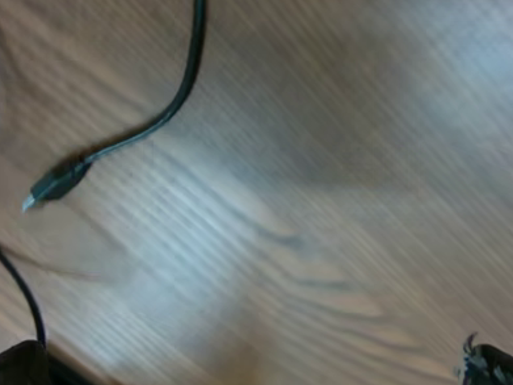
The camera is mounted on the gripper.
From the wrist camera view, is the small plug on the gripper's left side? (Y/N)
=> Y
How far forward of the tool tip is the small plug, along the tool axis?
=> 0.144 metres
